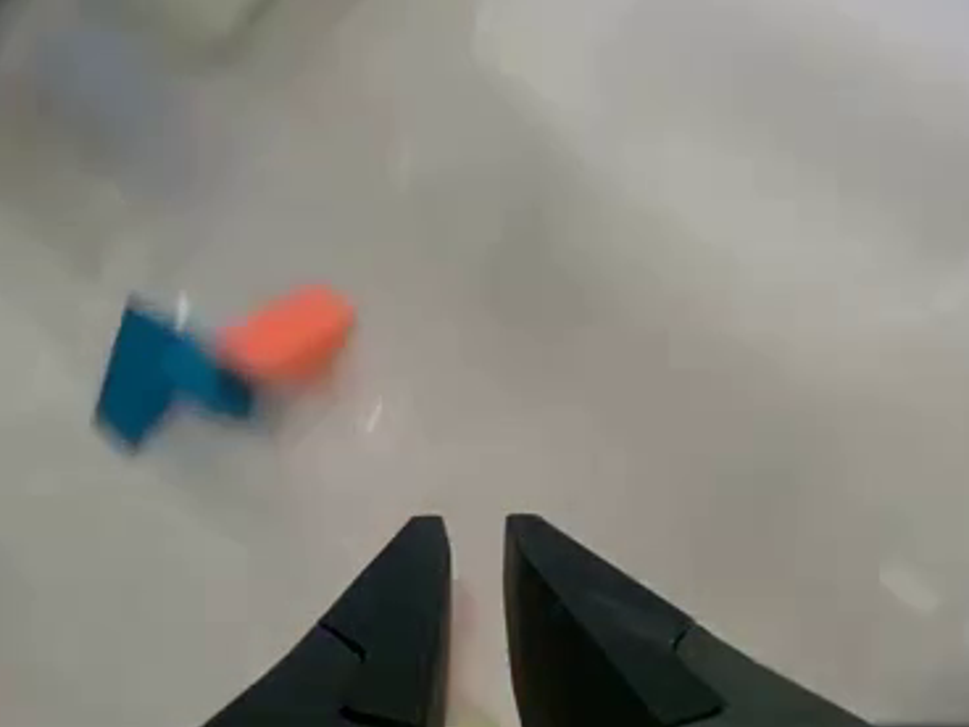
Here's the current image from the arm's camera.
fingertips to the orange block at (285, 343), forward component along the gripper's axis only? Tell me briefly.
Answer: 22.6 centimeters ahead.
sideways offset the orange block at (285, 343) vs gripper
Tell me briefly.
Answer: About 5.9 centimeters left, I think.
